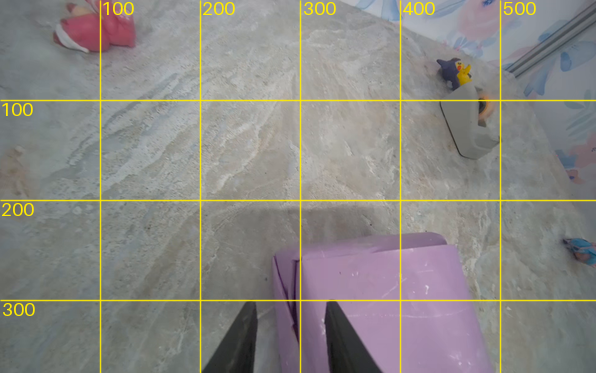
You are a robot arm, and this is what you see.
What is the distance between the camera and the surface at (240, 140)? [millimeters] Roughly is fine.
236 millimeters
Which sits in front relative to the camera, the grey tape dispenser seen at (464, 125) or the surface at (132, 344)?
the surface at (132, 344)
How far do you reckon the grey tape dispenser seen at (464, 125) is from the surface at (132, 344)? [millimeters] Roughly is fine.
509 millimeters
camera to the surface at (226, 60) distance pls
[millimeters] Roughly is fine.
268 millimeters
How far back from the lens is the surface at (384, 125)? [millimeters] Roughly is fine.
327 millimeters
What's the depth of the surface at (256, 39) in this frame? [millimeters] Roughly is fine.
300 millimeters
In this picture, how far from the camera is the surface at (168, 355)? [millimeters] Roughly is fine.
155 millimeters
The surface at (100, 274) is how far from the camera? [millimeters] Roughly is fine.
158 millimeters
